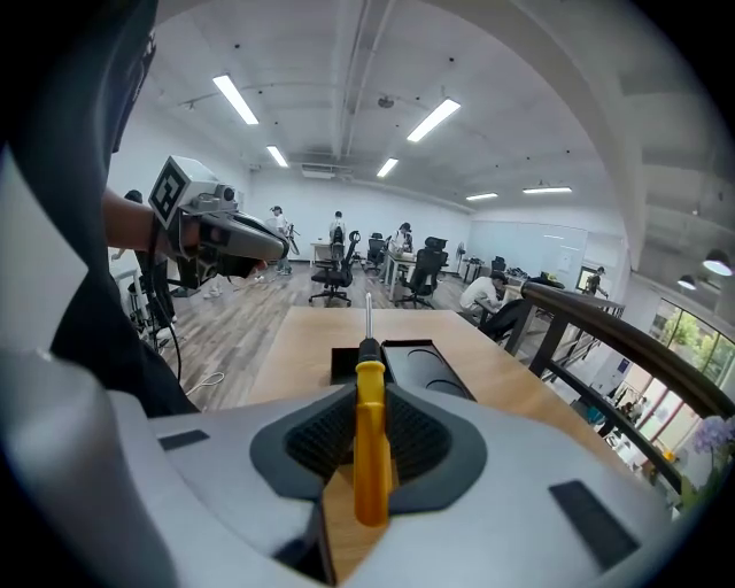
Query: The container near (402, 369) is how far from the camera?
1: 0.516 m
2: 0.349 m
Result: 2
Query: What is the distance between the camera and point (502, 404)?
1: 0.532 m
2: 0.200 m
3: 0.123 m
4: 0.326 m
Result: 4
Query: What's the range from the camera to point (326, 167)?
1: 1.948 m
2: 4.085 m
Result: 2
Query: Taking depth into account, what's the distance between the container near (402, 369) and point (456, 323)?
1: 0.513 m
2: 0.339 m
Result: 1
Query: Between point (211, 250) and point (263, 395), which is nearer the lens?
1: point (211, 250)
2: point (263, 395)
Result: 1
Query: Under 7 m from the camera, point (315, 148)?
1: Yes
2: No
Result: 1
